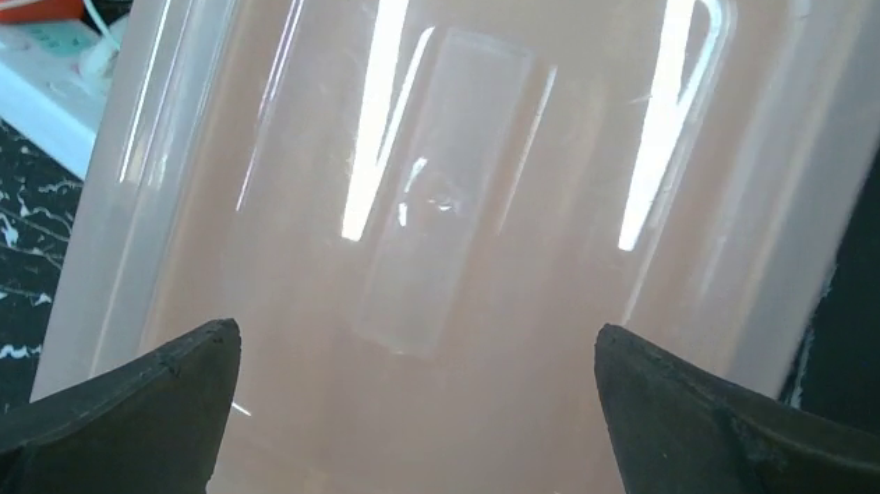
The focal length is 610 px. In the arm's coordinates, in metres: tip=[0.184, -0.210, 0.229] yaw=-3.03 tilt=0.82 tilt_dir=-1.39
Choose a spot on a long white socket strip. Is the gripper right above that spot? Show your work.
Long white socket strip: at (10, 63)
Where the gripper would land: (446, 271)
Error right in the image ≈ -0.215 m
Error up in the image ≈ 0.109 m
Image right, in the arm's axes = (cos(yaw), sin(yaw)) = (cos(-3.03), sin(-3.03)) = (-0.994, -0.111)
Image up, in the arm's axes = (-sin(yaw), cos(yaw)) = (0.111, -0.994)
Move = error right · image right + error up · image up = -0.215 · (-0.994, -0.111) + 0.109 · (0.111, -0.994) = (0.226, -0.084) m
Goal = tip + move = (0.184, -0.210) + (0.226, -0.084) = (0.410, -0.294) m
Length of the move = √(0.226² + (-0.084)²) = 0.241 m
Lined up (within 0.02 m)? 0.241 ≥ 0.02, so no
